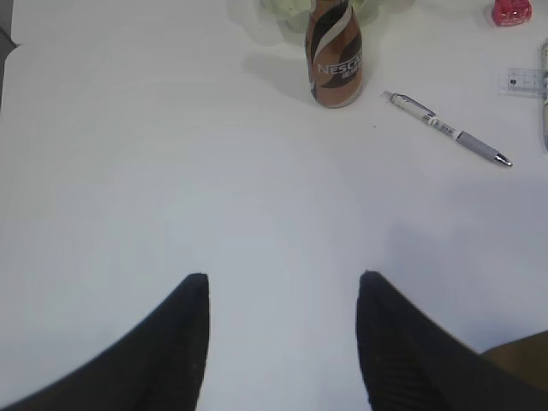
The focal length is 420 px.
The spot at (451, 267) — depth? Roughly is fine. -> 37 centimeters
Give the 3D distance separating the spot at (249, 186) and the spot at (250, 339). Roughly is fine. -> 15 centimeters
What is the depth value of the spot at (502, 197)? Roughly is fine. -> 39 centimeters
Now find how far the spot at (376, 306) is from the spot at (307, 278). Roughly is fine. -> 29 centimeters
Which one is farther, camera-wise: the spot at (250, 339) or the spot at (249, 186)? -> the spot at (249, 186)
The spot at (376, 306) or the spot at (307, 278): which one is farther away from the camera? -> the spot at (307, 278)
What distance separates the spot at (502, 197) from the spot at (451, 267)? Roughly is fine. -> 8 centimeters
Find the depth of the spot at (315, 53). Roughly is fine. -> 41 centimeters
